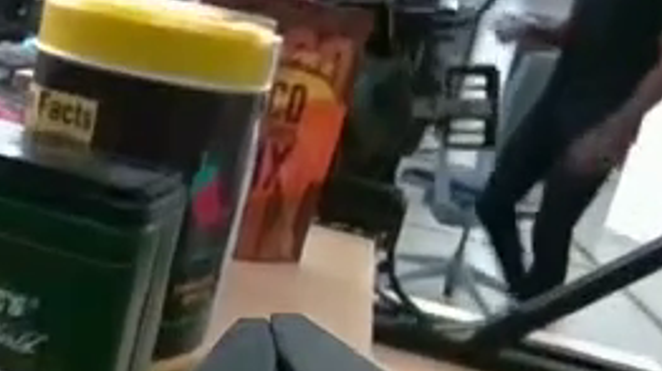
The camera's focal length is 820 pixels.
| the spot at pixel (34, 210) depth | 0.118m |
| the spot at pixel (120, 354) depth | 0.125m |
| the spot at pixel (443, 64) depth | 0.580m |
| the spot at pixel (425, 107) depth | 0.557m |
